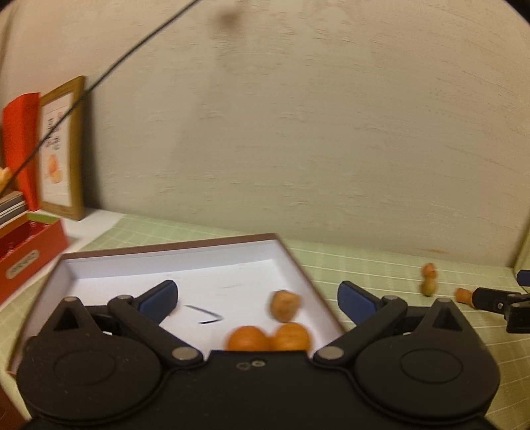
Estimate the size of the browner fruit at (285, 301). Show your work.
True size ≈ 3.5 cm
Edge pixels: (277, 321), (290, 291)
Size in the image = √((290 − 277)² + (321 − 291)²) = 33 px
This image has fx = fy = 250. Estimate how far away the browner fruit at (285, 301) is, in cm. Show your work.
Distance = focal length × true size / size in the image = 250 × 3.5 / 33 = 26.5 cm
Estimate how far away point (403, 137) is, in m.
0.337
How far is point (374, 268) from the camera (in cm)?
35.9
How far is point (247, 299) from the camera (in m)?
0.296
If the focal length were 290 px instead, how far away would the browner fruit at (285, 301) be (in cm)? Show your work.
Distance = focal length × true size / size in the image = 290 × 3.5 / 33 = 30.8 cm
